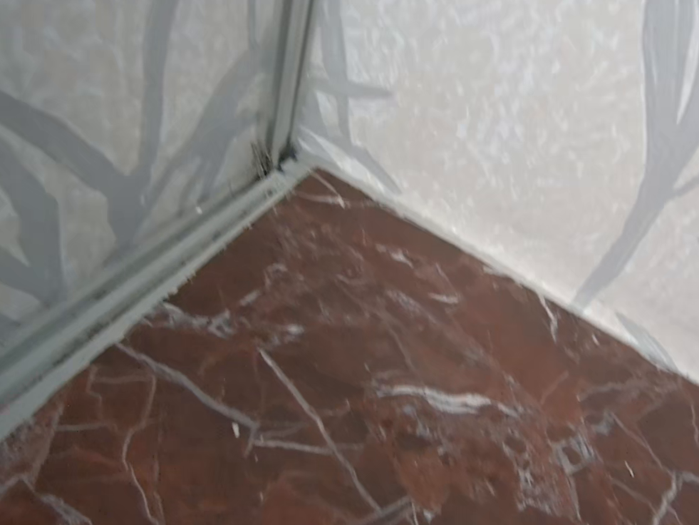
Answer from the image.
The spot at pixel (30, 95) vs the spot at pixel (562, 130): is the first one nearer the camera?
yes
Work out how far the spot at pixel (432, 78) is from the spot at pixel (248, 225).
The distance is about 22.3 centimetres.
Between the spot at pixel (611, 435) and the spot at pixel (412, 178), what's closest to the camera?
The closer one is the spot at pixel (611, 435).
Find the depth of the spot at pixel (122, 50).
Roughly 38.3 centimetres.
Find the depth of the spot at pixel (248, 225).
Maybe 46.5 centimetres.
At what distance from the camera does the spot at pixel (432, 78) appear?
I'd estimate 49.2 centimetres.
